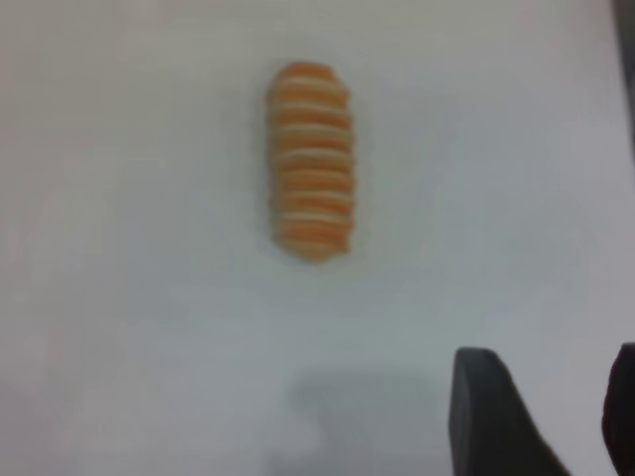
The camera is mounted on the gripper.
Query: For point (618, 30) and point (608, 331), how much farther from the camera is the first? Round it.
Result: About 7cm.
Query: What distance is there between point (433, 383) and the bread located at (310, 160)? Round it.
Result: They're about 18cm apart.
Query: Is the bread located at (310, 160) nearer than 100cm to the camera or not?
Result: Yes
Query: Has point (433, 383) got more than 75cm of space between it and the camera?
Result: No
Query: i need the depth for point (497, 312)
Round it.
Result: I'd estimate 45cm.
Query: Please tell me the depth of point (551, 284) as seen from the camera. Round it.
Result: Point (551, 284) sits about 46cm away.
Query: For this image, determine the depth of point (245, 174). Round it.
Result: Roughly 46cm.
